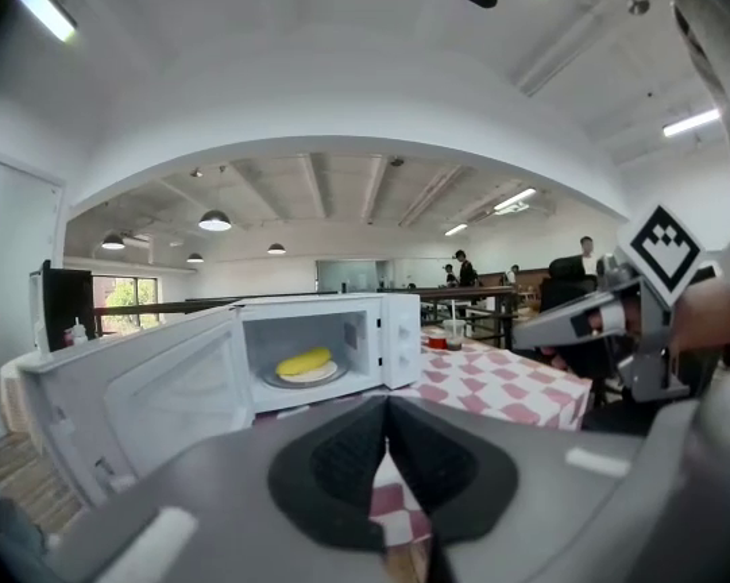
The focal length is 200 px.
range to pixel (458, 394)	45.4 centimeters.
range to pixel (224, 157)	129.9 centimeters.
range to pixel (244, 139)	117.7 centimeters.
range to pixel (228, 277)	456.0 centimeters.
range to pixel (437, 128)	132.1 centimeters.
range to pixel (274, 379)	48.5 centimeters.
